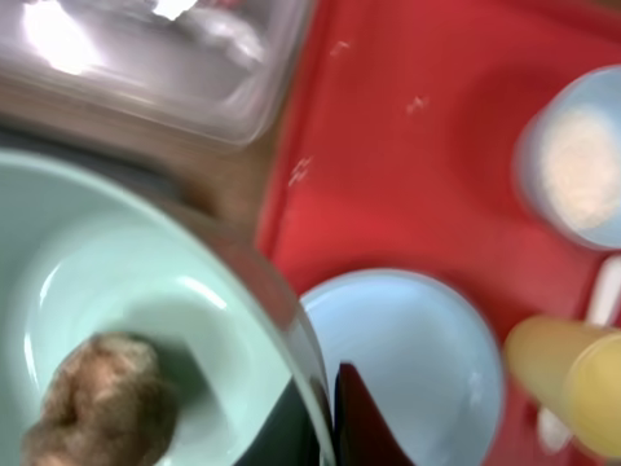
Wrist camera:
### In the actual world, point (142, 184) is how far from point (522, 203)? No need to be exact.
Around 28 centimetres, point to point.

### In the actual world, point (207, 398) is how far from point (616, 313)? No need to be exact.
Around 34 centimetres, point to point.

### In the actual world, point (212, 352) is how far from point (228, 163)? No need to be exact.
Around 20 centimetres, point to point.

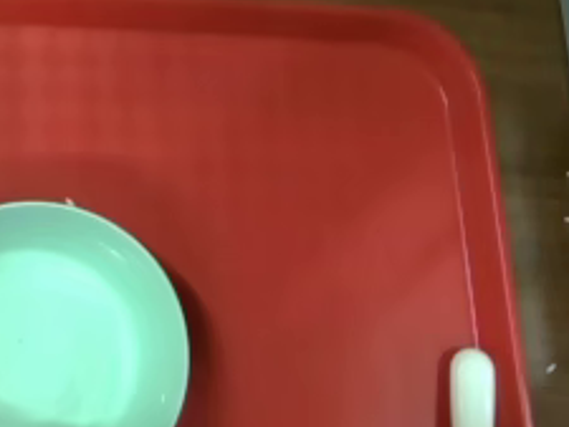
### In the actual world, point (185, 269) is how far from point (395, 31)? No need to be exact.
Around 17 centimetres, point to point.

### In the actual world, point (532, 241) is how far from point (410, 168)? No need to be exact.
Around 8 centimetres, point to point.

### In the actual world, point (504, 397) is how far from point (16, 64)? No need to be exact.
Around 28 centimetres, point to point.

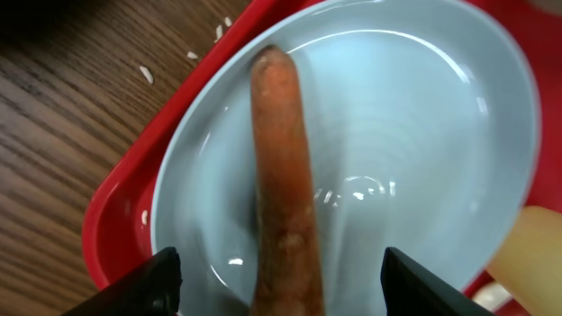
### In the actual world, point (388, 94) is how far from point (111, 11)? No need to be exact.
Around 11 centimetres, point to point.

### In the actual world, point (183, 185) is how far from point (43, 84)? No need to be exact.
Around 6 centimetres, point to point.

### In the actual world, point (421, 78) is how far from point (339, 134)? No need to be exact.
Around 4 centimetres, point to point.

